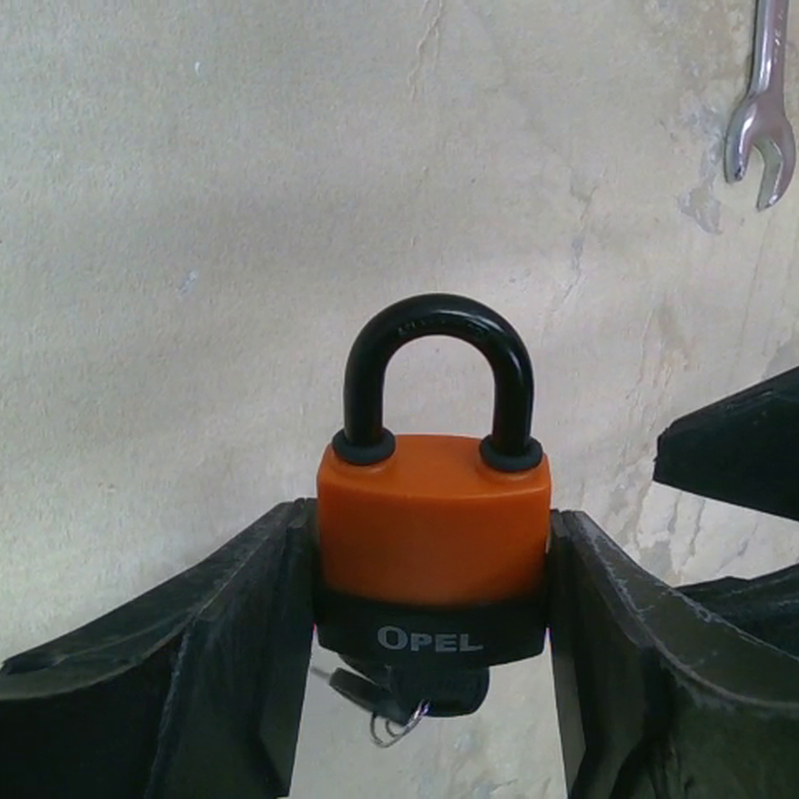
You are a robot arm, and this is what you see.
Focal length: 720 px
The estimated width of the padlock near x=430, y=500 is 4.0 centimetres.
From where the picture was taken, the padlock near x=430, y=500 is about 12.1 centimetres away.
